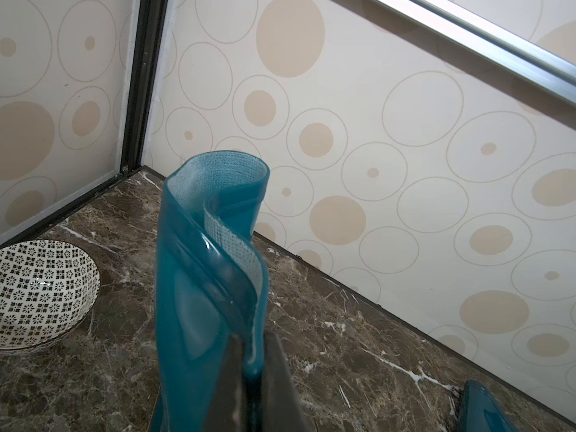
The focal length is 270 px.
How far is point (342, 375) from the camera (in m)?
0.40
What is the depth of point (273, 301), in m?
0.45
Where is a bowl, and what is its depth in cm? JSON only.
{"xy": [23, 290], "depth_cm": 30.5}
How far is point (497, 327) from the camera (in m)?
0.52
